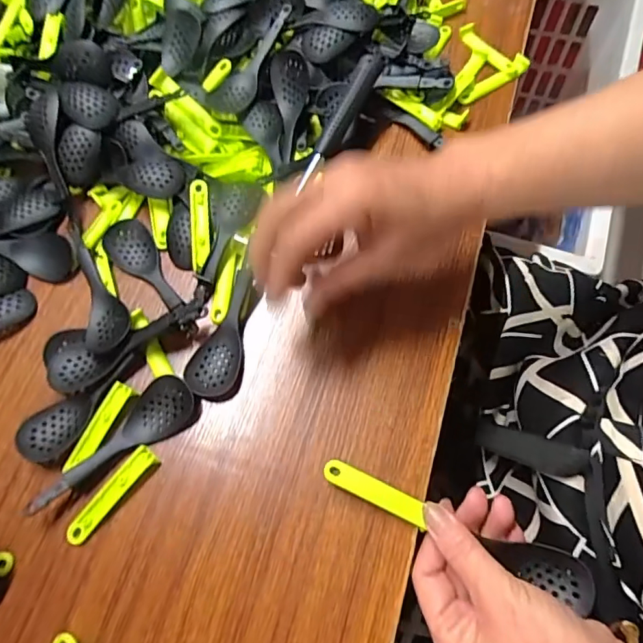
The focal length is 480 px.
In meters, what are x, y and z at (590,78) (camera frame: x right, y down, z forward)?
(0.550, -0.497, 0.979)

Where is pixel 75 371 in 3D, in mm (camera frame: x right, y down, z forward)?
(-191, 39, 371)

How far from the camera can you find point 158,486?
338 millimetres

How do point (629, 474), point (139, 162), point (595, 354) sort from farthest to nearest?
point (139, 162) > point (595, 354) > point (629, 474)

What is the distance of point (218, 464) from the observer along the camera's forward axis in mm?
340

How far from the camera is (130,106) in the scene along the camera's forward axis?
0.43 metres

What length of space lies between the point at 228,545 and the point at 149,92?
1.271ft

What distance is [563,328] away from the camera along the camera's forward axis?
1.474ft

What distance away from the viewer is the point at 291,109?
1.426 ft

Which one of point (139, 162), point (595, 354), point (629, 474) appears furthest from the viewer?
point (139, 162)

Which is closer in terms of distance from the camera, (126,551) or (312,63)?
(126,551)

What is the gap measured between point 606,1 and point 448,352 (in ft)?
2.88

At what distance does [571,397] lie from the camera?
36.3 cm

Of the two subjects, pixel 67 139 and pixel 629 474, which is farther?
pixel 67 139

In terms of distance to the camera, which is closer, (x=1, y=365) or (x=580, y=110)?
(x=580, y=110)

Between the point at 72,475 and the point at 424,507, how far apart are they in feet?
0.80

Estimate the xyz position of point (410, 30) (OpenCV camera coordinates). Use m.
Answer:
(0.086, -0.282, 0.463)

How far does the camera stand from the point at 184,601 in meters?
0.31

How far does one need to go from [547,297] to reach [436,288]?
0.15 meters

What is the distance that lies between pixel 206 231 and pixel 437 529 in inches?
11.24

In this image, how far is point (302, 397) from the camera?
0.36 m

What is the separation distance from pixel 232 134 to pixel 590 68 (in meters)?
0.88

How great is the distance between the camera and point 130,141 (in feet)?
1.40
